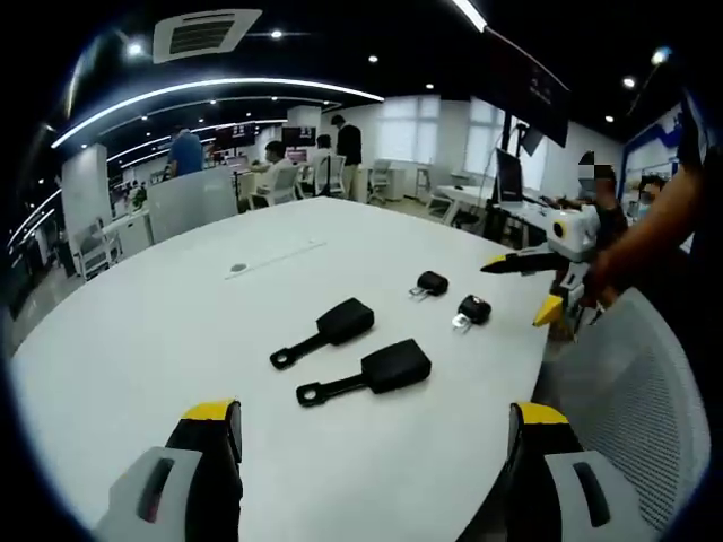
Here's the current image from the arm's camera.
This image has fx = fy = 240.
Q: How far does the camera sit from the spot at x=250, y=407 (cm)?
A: ~22.1 centimeters
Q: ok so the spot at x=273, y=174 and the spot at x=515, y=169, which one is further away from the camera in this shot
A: the spot at x=273, y=174
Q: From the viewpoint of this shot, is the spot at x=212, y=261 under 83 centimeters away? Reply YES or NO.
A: YES
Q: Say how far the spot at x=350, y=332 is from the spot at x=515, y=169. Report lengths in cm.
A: ~102.4 centimeters
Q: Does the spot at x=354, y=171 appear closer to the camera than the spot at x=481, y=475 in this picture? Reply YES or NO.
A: NO
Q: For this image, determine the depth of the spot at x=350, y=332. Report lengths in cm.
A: ~31.6 centimeters
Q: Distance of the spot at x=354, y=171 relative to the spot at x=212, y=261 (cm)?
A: ~343.8 centimeters
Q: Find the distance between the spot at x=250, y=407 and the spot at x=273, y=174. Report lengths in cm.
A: ~243.7 centimeters
